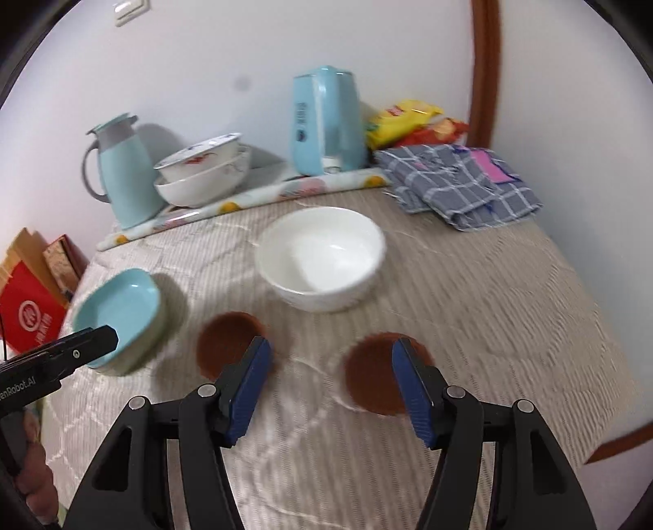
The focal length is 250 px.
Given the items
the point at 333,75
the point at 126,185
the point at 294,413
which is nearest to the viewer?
the point at 294,413

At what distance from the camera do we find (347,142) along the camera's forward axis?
0.386 metres

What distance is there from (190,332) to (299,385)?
0.139m

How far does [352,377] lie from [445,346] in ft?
0.330

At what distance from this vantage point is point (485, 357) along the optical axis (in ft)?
0.669

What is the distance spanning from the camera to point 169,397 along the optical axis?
0.632 ft

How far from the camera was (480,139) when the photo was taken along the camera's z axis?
0.527 m

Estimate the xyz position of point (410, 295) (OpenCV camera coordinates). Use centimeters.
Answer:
(8.5, 1.9, 26.2)

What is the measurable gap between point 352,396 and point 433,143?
0.442 metres

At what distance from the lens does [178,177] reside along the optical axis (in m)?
0.340

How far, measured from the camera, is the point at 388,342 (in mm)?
199

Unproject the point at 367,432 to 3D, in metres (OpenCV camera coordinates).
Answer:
(0.030, 0.125, 0.174)

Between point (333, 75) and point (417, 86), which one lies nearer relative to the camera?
point (333, 75)

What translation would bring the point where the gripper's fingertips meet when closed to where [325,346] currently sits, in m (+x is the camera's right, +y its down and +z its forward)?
(-0.006, 0.028, 0.100)

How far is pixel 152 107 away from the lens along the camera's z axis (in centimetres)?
34.6

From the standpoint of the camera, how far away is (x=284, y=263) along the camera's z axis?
266mm

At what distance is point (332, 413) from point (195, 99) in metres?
0.598

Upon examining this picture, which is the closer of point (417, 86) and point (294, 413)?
point (294, 413)

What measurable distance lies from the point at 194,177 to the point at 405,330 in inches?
14.42

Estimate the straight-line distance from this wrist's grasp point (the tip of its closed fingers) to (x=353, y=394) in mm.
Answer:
69

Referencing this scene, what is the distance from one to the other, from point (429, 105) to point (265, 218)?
40.5cm

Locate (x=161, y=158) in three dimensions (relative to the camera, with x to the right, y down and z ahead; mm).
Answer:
(-395, -278, 437)

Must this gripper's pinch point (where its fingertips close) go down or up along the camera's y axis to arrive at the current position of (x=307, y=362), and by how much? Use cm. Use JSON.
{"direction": "down", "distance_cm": 4.1}

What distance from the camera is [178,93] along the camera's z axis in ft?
1.144

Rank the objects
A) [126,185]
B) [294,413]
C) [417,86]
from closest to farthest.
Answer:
1. [294,413]
2. [126,185]
3. [417,86]

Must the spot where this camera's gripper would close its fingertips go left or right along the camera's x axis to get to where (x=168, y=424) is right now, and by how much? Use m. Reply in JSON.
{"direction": "left", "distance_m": 0.055}

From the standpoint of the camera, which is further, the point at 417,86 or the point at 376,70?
the point at 417,86
